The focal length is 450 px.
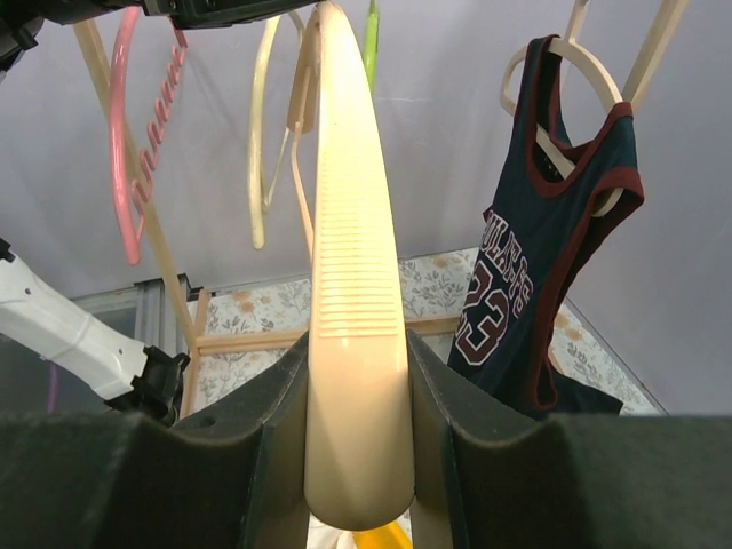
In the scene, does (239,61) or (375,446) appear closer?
(375,446)

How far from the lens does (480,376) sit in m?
0.548

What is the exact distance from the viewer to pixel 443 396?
0.087 meters

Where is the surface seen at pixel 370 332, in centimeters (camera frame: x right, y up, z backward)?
(0.1, -1.3, -10.9)

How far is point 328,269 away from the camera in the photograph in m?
0.116

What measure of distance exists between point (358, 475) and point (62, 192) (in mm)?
809

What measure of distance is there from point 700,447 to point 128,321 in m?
0.904

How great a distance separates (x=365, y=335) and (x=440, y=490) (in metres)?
0.049

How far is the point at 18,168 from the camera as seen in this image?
67.1cm

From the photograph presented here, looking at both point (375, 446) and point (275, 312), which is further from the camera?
point (275, 312)

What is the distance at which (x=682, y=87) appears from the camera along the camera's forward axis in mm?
627

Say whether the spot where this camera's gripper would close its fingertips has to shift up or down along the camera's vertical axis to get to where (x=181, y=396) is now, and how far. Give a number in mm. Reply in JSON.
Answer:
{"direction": "down", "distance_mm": 152}

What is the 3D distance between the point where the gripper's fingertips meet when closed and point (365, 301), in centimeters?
3.9

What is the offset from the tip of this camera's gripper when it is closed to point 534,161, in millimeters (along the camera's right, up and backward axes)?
(201, 159, -382)

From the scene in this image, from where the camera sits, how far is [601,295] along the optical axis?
0.831 metres

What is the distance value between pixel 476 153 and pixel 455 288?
0.268m

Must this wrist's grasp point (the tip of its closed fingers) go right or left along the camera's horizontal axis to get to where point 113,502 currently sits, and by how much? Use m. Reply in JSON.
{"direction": "left", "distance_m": 0.016}

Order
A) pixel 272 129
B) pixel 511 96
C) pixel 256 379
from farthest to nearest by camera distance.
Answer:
pixel 511 96
pixel 272 129
pixel 256 379

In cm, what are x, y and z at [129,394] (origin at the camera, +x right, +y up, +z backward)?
(-29.0, -14.0, -54.6)

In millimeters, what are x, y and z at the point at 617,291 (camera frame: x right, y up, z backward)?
(447, -20, -796)

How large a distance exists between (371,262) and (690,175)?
713 mm

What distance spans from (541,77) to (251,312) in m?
0.602

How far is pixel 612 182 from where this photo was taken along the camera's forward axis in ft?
1.092

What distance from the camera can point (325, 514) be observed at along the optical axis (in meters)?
0.094

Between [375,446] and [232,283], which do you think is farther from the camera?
[232,283]

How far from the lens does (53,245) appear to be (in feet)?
2.528

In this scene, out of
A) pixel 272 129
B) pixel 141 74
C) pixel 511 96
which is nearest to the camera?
pixel 141 74
